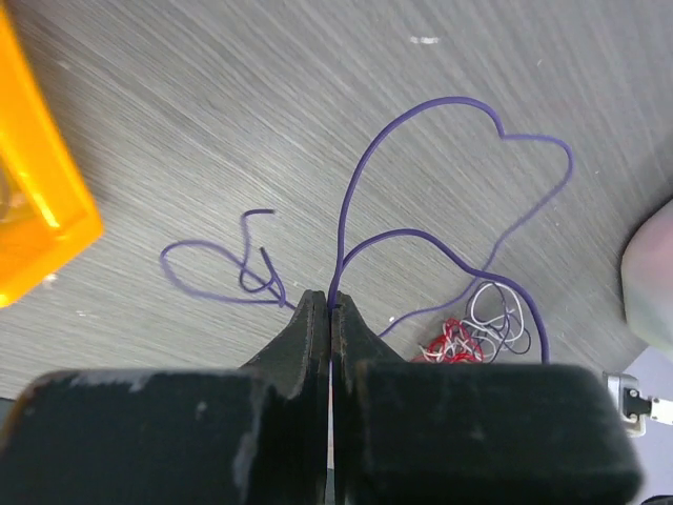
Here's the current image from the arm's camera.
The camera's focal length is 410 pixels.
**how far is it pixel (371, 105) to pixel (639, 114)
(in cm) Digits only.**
30.2

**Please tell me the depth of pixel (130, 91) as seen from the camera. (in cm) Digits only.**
23.0

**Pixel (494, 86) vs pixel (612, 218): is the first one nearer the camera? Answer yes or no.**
Yes.

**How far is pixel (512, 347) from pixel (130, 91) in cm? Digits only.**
47.7

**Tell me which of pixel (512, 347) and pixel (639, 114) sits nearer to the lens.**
pixel (639, 114)

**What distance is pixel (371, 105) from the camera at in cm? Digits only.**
29.1

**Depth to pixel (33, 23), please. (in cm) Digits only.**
20.2

